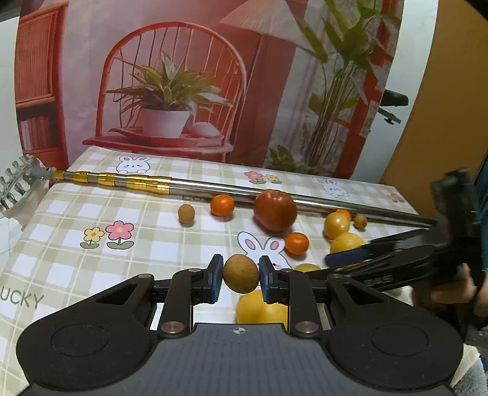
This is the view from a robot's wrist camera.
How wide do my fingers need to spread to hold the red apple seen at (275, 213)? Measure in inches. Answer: about 2.6in
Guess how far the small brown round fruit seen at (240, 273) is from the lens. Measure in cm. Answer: about 13.6cm
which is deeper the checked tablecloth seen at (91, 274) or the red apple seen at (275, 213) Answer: the red apple
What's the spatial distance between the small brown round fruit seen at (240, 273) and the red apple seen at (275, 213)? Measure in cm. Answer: about 19.8cm
